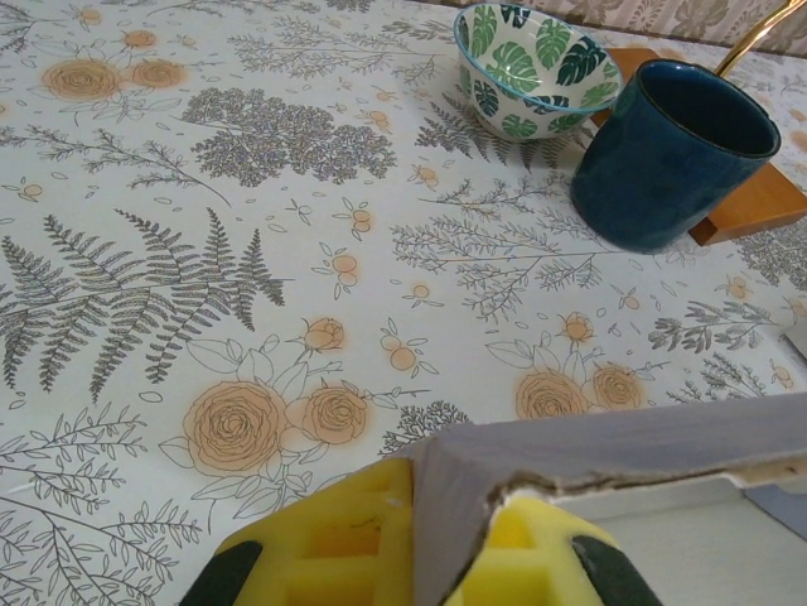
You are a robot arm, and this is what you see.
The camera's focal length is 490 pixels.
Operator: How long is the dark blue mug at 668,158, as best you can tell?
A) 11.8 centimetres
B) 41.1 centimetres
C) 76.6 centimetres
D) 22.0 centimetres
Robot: A
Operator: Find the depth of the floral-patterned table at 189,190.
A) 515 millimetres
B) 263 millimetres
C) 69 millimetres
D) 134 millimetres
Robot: B
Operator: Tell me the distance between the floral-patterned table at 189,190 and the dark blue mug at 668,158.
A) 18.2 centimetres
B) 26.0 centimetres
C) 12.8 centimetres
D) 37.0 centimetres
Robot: B
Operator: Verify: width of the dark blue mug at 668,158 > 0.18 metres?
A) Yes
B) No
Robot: B
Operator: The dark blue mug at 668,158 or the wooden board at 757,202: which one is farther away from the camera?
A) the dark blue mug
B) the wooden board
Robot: B
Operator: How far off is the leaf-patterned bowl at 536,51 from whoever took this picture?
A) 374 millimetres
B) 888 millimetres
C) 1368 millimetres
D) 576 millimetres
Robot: A
